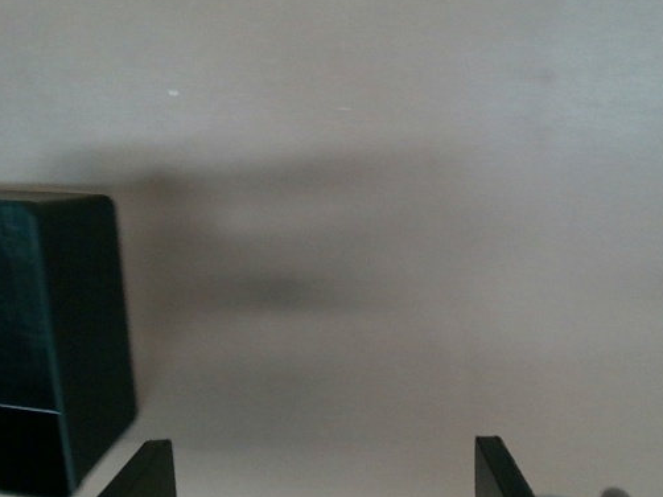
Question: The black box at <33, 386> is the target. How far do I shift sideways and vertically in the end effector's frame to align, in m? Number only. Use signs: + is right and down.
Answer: -0.286, 0.092

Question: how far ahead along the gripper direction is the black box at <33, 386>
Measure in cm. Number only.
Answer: 29.8

